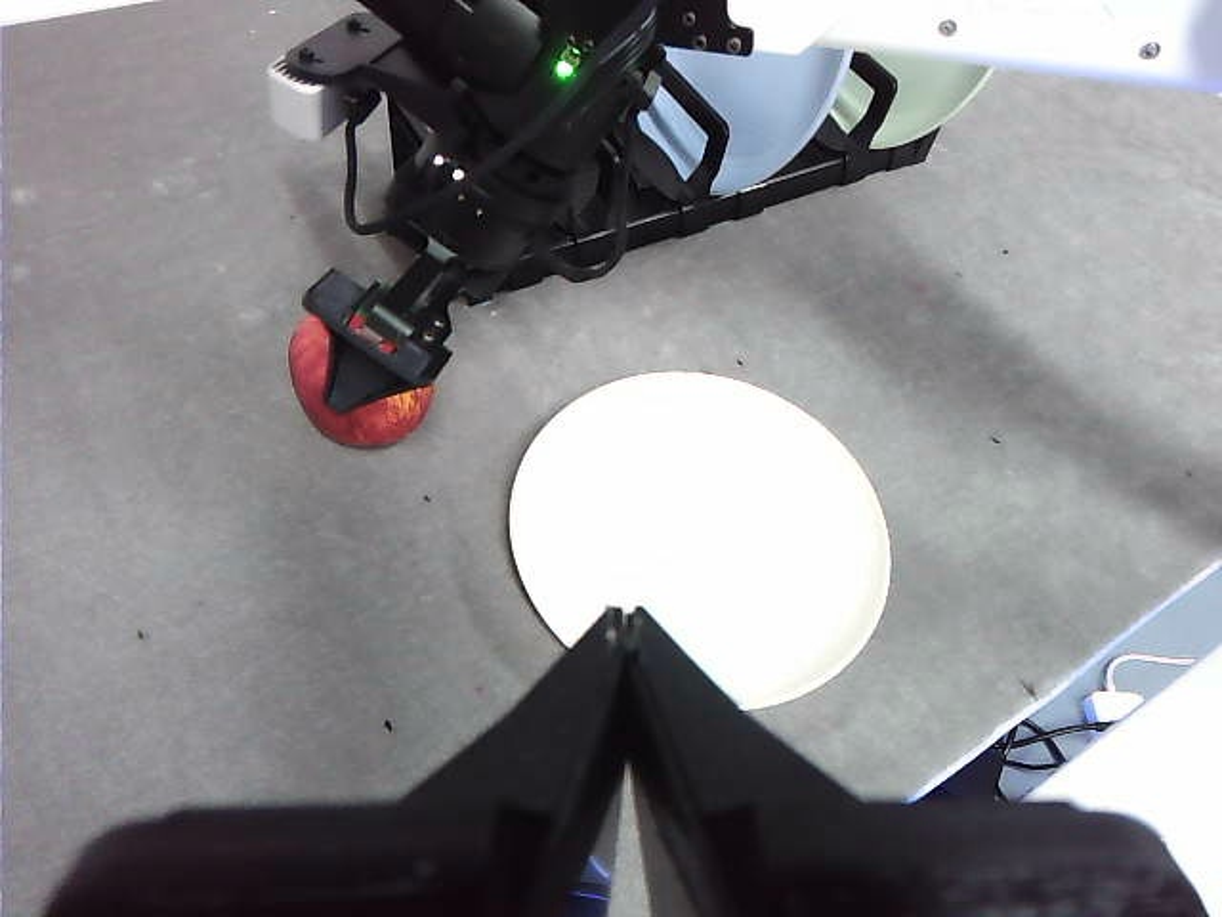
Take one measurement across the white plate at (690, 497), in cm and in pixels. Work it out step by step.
Real size: about 20.9 cm
Edge pixels: (519, 466), (885, 594)
Apparent size = sqrt((885 - 519)^2 + (594 - 466)^2) = 388 px
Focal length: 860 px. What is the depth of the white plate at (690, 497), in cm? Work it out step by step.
Distance = focal length * real size / apparent size = 860 * 20.9 / 388 = 46.3 cm
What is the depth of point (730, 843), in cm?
6.1
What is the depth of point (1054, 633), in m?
0.470
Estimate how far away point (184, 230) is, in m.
0.562
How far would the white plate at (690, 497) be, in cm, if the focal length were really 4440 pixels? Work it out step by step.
Distance = focal length * real size / apparent size = 4440 * 20.9 / 388 = 239.2 cm
